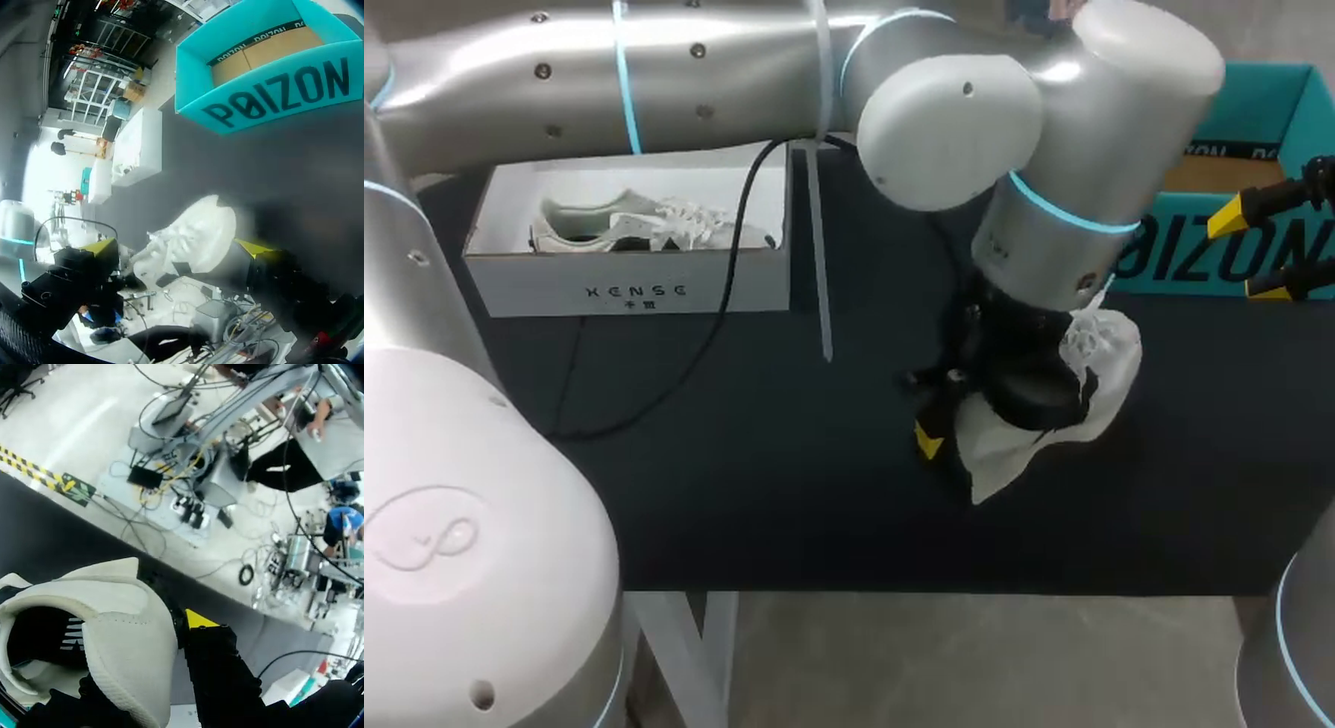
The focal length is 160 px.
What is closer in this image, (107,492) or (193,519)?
(107,492)

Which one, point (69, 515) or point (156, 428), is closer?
point (69, 515)

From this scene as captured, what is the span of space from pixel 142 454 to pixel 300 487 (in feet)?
3.44

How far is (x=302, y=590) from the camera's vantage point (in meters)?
1.71

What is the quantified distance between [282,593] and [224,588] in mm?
871

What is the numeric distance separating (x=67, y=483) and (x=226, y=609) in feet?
3.66

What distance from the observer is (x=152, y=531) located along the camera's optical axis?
3.308ft

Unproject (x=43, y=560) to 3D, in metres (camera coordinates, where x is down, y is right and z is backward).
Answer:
(0.023, -0.234, -0.196)

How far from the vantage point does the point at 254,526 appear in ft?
4.62

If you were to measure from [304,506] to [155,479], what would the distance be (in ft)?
7.59

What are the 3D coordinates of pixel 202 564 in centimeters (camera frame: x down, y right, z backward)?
(13.7, 15.5, -117.8)

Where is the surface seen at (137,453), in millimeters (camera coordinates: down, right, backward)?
(-570, -264, -841)

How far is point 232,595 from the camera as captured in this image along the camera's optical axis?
1306mm

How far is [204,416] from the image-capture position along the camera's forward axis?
0.79 m

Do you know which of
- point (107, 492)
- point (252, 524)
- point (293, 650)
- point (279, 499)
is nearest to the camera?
point (293, 650)

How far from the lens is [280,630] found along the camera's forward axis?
0.46 meters

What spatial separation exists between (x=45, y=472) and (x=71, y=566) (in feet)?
3.49

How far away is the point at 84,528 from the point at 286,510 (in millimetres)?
2105

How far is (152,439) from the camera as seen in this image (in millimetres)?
709

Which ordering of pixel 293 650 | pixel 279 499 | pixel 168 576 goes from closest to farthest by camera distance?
1. pixel 168 576
2. pixel 293 650
3. pixel 279 499

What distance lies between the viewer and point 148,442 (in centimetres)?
73.0

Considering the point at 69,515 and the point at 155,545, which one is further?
the point at 155,545

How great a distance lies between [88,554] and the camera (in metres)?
0.23
